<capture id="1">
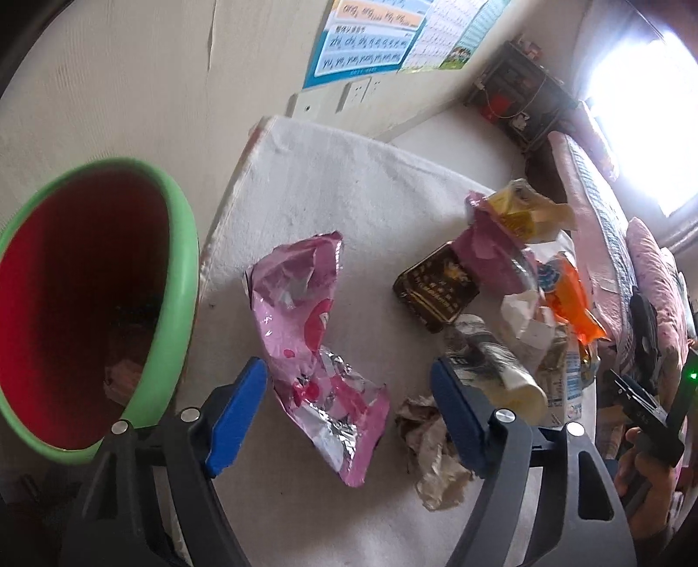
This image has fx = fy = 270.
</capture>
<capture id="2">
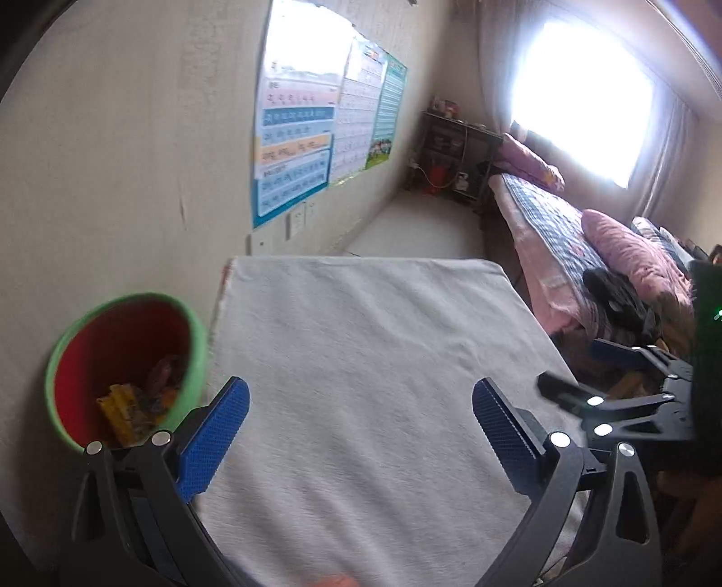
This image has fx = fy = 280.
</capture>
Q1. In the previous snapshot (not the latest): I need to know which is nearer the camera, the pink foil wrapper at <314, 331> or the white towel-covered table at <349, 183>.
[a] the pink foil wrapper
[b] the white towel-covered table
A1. a

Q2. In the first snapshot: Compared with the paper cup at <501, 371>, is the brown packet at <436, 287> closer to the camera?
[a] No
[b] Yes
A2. a

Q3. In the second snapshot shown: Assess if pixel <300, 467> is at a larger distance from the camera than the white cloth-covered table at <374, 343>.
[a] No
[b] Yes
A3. a

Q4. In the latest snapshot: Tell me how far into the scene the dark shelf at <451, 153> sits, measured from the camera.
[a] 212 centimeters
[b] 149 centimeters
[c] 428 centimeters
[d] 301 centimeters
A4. a

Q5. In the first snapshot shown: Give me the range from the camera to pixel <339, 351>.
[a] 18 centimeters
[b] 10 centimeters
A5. a

